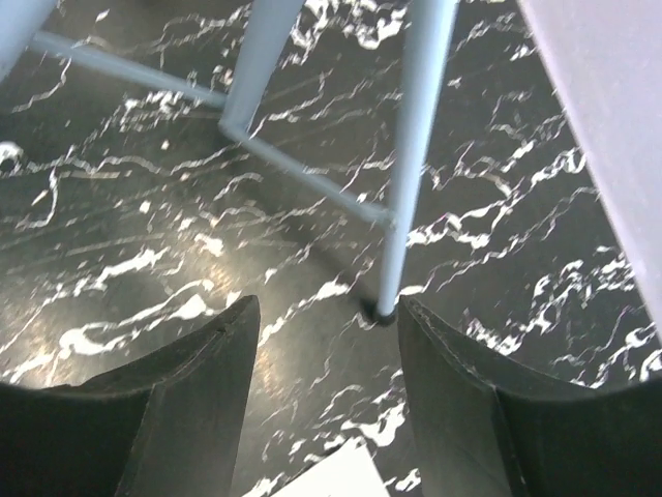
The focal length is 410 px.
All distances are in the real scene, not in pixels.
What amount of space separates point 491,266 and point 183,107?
312 millimetres

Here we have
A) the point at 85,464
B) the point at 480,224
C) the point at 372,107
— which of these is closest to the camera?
the point at 85,464

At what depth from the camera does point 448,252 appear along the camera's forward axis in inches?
15.04

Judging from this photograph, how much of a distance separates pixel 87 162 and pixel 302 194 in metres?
0.157

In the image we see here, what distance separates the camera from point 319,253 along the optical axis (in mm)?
336

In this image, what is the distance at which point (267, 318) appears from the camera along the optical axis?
0.316 metres

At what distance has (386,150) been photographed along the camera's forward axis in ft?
1.207

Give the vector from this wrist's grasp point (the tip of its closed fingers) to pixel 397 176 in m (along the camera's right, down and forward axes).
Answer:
(0.031, -0.053, 0.031)

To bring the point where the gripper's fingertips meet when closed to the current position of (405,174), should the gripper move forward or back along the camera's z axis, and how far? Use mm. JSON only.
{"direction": "forward", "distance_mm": 27}

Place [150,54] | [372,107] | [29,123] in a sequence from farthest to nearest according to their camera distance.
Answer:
[372,107] → [150,54] → [29,123]

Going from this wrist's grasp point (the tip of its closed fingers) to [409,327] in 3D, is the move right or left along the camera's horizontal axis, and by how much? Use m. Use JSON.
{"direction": "right", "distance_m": 0.026}

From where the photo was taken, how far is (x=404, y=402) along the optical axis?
1.152 ft

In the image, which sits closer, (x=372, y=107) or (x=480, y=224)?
(x=372, y=107)

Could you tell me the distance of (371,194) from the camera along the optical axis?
35.8 centimetres

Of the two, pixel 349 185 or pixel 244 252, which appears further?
pixel 349 185

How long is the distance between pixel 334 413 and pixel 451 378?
0.266m

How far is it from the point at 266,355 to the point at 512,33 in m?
0.422

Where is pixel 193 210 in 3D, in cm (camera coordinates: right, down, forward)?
(-10.3, -3.1, 30.3)

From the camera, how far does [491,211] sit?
0.405 meters

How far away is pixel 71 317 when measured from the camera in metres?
0.269

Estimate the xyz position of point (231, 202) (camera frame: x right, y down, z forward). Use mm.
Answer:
(-78, -39, 314)

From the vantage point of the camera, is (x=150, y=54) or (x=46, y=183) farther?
(x=150, y=54)

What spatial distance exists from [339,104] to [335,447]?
0.947 feet

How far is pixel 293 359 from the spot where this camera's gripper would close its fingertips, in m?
0.185

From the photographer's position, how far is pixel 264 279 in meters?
0.317

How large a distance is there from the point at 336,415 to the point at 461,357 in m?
0.264

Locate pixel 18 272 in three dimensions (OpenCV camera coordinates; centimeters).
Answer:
(-20.3, 1.3, 26.0)
